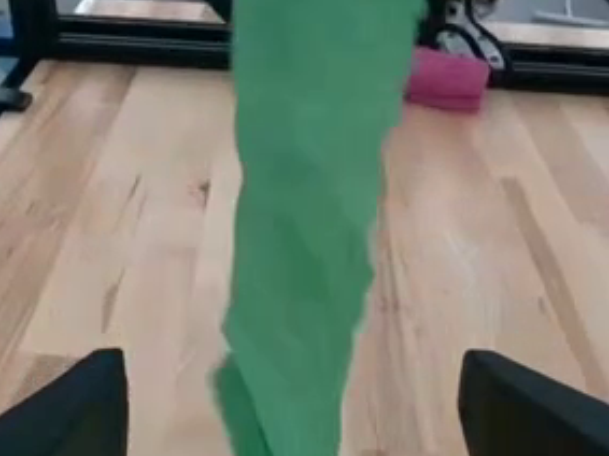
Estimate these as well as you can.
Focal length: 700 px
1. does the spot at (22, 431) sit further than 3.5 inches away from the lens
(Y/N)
N
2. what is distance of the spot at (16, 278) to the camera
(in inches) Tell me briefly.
Roughly 16.1 inches.
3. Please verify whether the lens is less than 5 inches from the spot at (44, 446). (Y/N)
Y
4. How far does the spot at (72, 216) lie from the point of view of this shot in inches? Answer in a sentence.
Its depth is about 18.3 inches.
